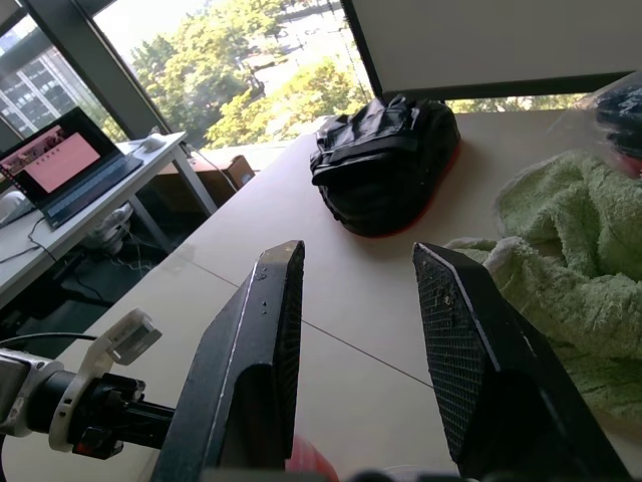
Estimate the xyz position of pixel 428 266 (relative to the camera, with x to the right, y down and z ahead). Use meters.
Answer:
(0.027, 0.005, 0.093)

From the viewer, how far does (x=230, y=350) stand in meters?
0.065

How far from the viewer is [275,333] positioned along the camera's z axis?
2.64 inches

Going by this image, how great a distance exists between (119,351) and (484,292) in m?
0.333

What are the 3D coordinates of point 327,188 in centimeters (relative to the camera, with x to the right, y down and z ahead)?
(1.9, -6.5, 49.2)

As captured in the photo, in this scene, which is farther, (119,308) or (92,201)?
(92,201)

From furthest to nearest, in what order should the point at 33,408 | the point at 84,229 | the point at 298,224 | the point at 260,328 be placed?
the point at 84,229, the point at 298,224, the point at 33,408, the point at 260,328

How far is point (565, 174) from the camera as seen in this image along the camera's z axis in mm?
344

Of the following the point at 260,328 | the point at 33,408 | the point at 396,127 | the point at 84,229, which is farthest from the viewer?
the point at 84,229

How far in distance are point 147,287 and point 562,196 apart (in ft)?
1.963

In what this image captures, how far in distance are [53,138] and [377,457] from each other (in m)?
1.121

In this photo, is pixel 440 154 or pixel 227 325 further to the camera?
pixel 440 154

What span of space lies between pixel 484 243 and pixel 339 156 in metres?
0.204

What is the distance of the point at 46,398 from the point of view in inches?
12.02

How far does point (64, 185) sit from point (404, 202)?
0.986m

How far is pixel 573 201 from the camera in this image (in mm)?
314

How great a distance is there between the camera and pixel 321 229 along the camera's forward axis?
0.564m

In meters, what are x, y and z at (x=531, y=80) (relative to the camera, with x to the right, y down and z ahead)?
(0.329, -0.243, 0.607)

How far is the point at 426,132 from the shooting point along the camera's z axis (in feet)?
1.612

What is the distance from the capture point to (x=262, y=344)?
0.065m

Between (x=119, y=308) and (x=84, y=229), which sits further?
(x=84, y=229)

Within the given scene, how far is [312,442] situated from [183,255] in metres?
0.448

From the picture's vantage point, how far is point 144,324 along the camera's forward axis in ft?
1.125
